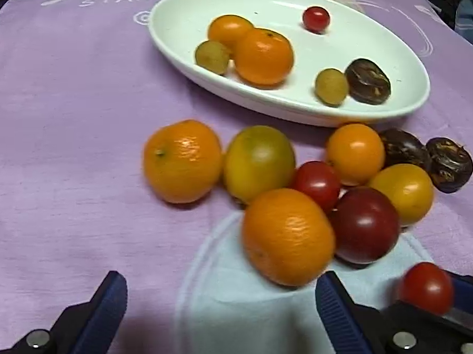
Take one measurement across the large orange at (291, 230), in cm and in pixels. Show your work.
Actual size ≈ 3.8 cm
Endpoints: (255, 267), (318, 205)
Apparent size = √((318 - 255)² + (267 - 205)²) = 88 px
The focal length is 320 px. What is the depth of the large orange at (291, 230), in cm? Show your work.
Distance from the camera = focal length · actual size / apparent size = 320 · 3.8 / 88 = 13.8 cm
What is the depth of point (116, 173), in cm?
18.0
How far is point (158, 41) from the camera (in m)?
0.209
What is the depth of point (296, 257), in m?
0.127
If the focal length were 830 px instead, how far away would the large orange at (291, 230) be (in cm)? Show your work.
Distance from the camera = focal length · actual size / apparent size = 830 · 3.8 / 88 = 35.8 cm
